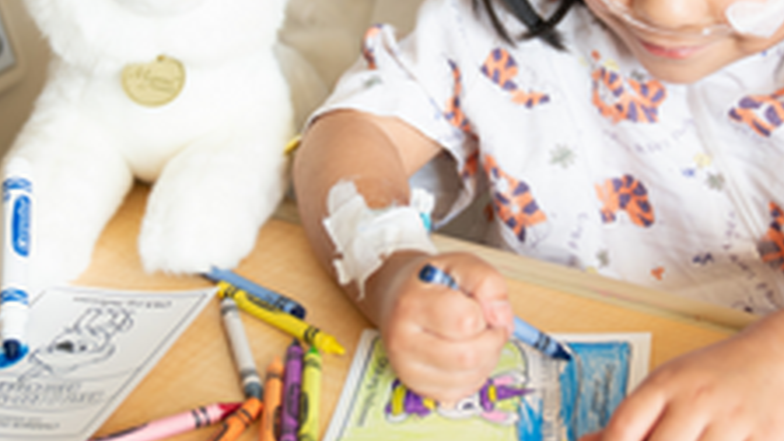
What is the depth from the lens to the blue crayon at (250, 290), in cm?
87.3
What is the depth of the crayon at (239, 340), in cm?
81.6
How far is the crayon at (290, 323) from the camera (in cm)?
83.7
